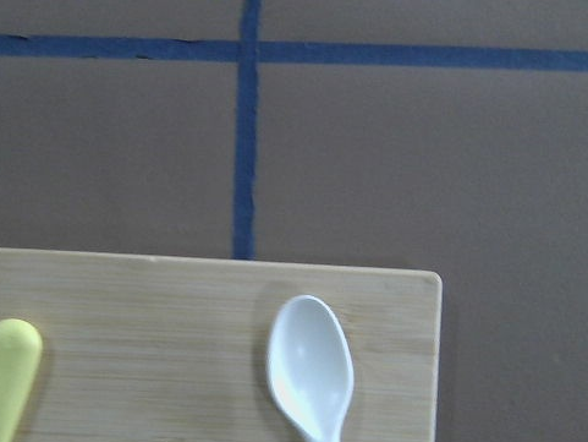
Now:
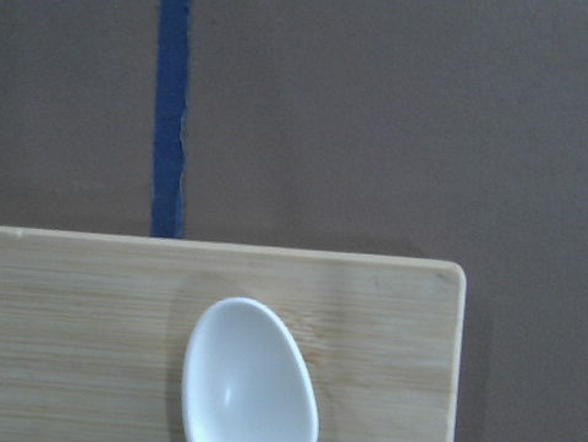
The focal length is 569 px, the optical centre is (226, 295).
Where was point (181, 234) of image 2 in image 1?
[254, 257]
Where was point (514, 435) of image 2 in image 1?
[474, 385]
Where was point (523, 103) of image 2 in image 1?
[472, 169]
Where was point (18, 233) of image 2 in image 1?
[152, 259]
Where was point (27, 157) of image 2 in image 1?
[146, 207]
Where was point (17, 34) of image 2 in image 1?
[138, 125]
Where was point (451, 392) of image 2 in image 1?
[434, 354]
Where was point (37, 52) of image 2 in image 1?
[151, 137]
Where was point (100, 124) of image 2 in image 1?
[196, 185]
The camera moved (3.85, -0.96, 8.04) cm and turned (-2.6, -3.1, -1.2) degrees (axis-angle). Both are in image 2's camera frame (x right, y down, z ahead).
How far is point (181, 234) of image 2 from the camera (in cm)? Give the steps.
In image 1: (254, 257)
Lens distortion: small
Corrected for the turn = (254, 257) rotated by (2.6, 3.1, 1.2) degrees = (286, 232)
Shift in x = 286 − 181 = 105 px
Pixels from centre = 286 − 226 = 60 px
Depth = (focal length × move right − pixels from centre × move ahead) / shift = (569 × 3.85 − 60 × 8.04) / 105 = (2190.65 − 482.4) / 105 = 1708.25 / 105 = 16.3 cm
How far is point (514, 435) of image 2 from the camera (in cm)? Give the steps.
In image 1: (474, 385)
Lens distortion: small
Corrected for the turn = (474, 385) rotated by (2.6, 3.1, 1.2) degrees = (508, 366)
Shift in y = 366 − 435 = -69 px
Pixels from centre = 366 − 295 = 71 px
Depth = (focal length × move down − pixels from centre × move ahead) / shift = (569 × (-0.96) − 71 × 8.04) / (-69) = (-546.24 − 570.84) / (-69) = -1117.08 / (-69) = 16.2 cm
